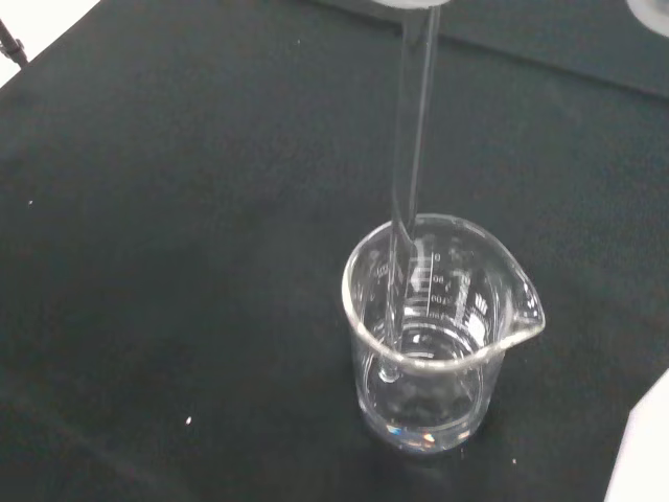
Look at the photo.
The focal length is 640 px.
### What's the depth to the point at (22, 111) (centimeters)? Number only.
45.0

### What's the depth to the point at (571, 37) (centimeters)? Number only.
46.2

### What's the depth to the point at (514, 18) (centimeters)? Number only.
47.8

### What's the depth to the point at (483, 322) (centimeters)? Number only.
28.7

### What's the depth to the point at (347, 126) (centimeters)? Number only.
42.4

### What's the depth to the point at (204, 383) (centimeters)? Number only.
32.5

